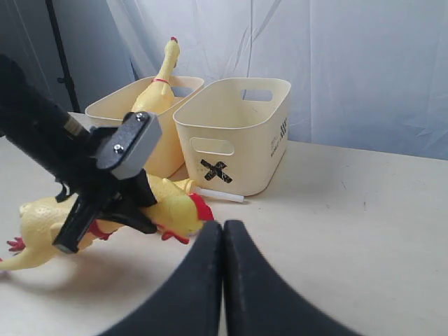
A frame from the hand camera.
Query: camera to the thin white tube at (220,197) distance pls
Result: 62 cm
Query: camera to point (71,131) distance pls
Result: 34 cm
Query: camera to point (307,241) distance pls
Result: 51 cm
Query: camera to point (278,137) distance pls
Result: 65 cm
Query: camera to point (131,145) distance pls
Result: 33 cm
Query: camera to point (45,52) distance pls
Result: 166 cm
